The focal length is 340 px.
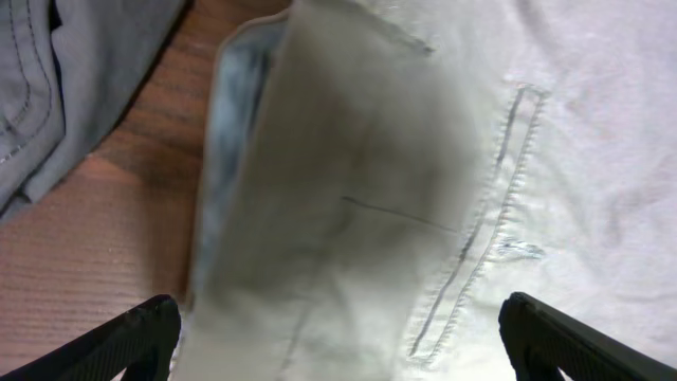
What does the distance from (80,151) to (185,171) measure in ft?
0.129

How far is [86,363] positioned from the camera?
62mm

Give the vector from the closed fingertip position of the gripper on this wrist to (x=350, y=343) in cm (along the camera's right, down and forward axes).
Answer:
(0.6, 4.5, 8.1)

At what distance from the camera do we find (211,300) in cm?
15.6

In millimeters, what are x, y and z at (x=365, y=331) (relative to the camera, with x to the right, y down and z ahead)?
(12, 73, 178)

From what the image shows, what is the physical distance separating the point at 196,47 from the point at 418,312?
17.6 cm

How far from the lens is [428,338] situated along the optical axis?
7.39 inches

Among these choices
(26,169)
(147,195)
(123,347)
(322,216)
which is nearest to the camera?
(123,347)

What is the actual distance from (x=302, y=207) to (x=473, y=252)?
0.103m

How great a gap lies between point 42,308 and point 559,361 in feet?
0.587

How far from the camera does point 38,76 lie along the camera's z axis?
4.60 inches

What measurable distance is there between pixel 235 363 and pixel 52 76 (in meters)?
0.137

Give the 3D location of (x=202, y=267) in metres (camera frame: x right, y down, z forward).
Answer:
(-0.063, 0.035, 0.156)

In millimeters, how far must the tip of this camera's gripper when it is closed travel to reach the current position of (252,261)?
79

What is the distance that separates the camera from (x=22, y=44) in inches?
4.50

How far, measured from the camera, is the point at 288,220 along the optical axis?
168 millimetres

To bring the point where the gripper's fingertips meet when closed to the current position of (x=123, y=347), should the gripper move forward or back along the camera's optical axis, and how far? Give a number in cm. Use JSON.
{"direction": "back", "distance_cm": 2.4}

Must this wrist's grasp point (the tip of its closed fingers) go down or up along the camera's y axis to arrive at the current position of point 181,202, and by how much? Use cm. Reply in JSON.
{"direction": "up", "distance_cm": 2.8}

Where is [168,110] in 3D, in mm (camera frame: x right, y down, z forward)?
(-79, -37, 156)

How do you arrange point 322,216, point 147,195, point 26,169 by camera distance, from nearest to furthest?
point 26,169 < point 147,195 < point 322,216

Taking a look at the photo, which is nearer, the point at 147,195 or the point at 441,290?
the point at 147,195

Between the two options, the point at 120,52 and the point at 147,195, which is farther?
the point at 147,195

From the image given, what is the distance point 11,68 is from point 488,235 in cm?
22.5

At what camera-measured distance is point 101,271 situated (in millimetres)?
144

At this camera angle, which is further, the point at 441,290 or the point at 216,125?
the point at 441,290

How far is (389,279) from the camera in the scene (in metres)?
0.184

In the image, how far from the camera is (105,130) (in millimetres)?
141
